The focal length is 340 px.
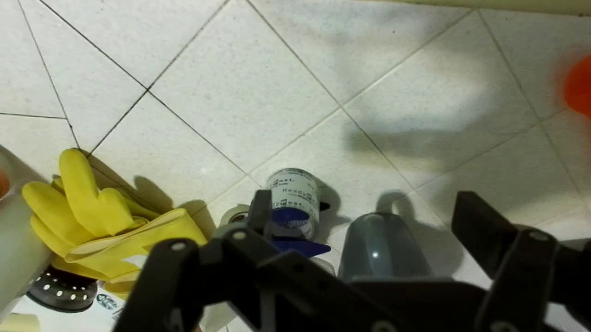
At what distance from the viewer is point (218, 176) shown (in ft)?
1.04

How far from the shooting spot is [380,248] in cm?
24.6

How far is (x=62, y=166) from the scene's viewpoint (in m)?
0.30

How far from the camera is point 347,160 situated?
0.968 feet

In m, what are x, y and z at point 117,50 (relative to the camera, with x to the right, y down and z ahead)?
(-0.134, -0.086, 0.251)

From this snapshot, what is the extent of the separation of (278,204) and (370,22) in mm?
147

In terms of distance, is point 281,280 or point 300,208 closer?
point 281,280

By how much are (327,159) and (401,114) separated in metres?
0.07

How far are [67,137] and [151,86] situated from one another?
0.10 m

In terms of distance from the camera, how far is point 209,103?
0.27 metres

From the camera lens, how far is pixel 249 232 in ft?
0.39

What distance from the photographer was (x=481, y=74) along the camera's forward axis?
0.24 meters

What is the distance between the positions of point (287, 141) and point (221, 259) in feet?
0.61

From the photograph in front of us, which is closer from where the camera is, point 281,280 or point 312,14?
point 281,280

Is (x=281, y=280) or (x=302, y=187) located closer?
(x=281, y=280)

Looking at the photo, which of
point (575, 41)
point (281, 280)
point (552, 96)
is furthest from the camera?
point (552, 96)

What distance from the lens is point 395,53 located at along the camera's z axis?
9.36 inches

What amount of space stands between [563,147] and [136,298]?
1.049 feet

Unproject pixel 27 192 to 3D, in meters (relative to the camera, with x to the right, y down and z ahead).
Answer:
(-0.250, 0.023, 0.313)

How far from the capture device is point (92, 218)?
0.31m

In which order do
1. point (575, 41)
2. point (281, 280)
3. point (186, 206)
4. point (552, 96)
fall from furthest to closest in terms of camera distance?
point (186, 206) > point (552, 96) > point (575, 41) > point (281, 280)

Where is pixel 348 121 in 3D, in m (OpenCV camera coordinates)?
(0.040, -0.037, 0.272)

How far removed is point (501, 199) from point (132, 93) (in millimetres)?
332
